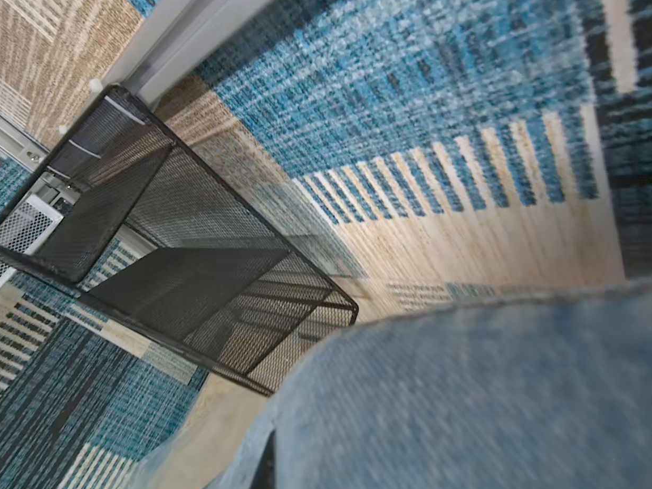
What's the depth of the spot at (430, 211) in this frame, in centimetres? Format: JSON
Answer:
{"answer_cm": 27.3}
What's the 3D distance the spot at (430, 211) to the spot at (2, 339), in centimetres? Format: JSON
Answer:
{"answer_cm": 61.6}
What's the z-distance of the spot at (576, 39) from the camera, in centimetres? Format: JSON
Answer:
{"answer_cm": 15.3}
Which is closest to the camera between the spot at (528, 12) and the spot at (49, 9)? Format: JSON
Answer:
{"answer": "spot at (528, 12)"}
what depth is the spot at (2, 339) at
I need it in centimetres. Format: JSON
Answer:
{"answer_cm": 49.8}
